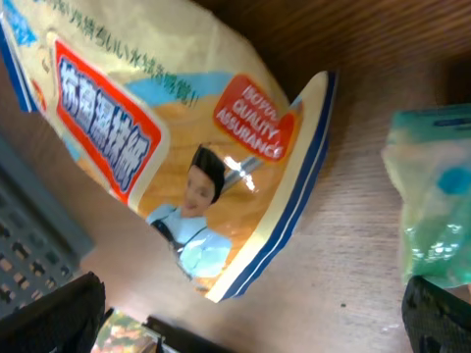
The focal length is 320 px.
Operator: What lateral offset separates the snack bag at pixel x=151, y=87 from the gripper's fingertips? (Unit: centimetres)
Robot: 4.0 left
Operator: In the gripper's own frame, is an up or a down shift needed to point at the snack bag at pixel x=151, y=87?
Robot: up
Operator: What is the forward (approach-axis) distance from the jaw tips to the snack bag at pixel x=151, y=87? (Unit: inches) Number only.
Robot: 2.2
